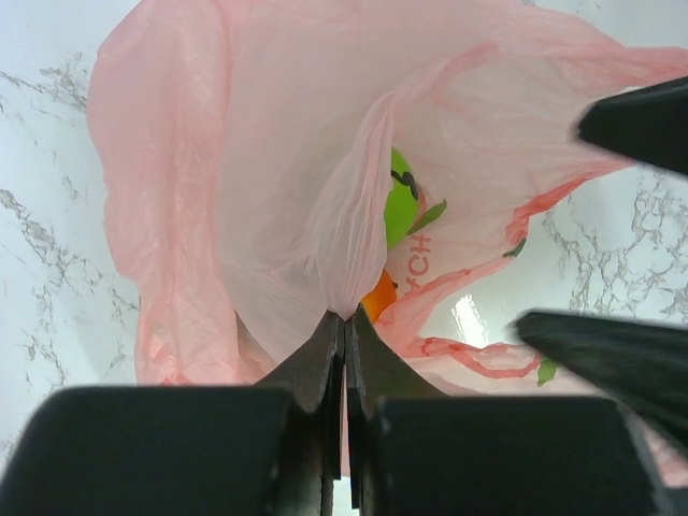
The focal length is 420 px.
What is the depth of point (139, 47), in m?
0.24
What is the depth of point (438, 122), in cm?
29.8
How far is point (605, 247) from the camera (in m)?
0.35
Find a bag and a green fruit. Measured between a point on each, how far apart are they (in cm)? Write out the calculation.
Bag: pixel (247, 118), depth ≈ 25.7 cm
Green fruit: pixel (402, 206), depth ≈ 26.7 cm
Gap across the image ≈ 10.9 cm
Depth gap = 26.7 - 25.7 = 1.0 cm
Straight-line distance = √(gap across the image² + depth gap²) = √(10.9² + 1.0²) = 10.9 cm
